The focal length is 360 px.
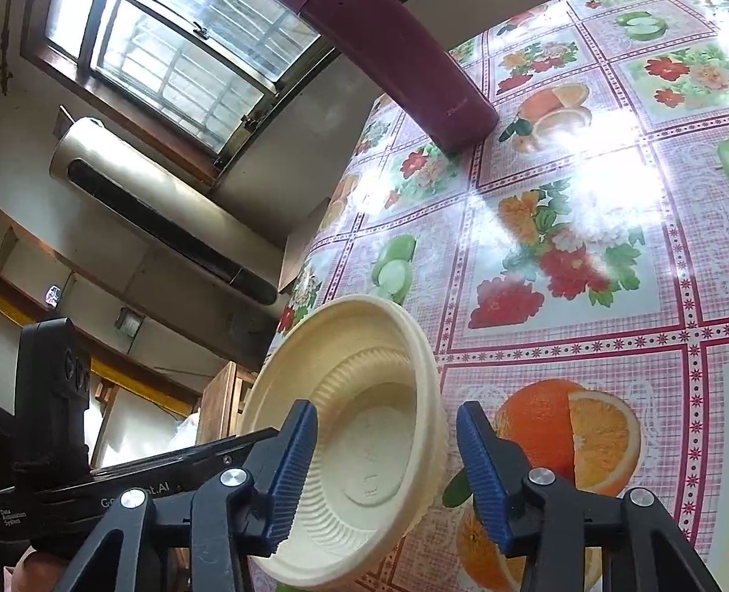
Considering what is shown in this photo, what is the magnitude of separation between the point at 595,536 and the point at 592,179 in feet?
0.555

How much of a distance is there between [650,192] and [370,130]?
1.241 ft

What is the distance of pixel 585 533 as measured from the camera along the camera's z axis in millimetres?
55

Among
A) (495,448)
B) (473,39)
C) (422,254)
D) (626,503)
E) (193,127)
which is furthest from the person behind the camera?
(193,127)

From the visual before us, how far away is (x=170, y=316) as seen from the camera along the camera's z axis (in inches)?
68.27

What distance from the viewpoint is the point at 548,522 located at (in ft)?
0.186

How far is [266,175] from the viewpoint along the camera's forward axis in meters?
1.625

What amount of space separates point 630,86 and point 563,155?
83mm

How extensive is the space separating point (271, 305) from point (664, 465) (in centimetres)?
192.0

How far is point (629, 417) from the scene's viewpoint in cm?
9.3

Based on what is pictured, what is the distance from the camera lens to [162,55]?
1281 millimetres

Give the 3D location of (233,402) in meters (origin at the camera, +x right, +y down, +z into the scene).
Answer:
(-0.459, 0.361, 1.141)

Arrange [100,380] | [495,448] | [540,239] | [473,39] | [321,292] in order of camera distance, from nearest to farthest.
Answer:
[495,448] < [540,239] < [321,292] < [473,39] < [100,380]

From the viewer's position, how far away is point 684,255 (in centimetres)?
10.0

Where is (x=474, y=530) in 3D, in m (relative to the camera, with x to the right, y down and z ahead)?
(0.042, 0.092, 0.113)

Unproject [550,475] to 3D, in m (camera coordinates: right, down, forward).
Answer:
(0.046, 0.044, 0.071)

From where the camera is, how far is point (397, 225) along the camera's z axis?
27.5 cm

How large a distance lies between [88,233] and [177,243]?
1.947 feet

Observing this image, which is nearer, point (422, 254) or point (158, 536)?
point (158, 536)

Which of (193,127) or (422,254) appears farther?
(193,127)

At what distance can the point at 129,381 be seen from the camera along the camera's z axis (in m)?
1.532

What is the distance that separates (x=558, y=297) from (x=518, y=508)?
10.3 cm

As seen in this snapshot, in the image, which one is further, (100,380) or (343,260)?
(100,380)
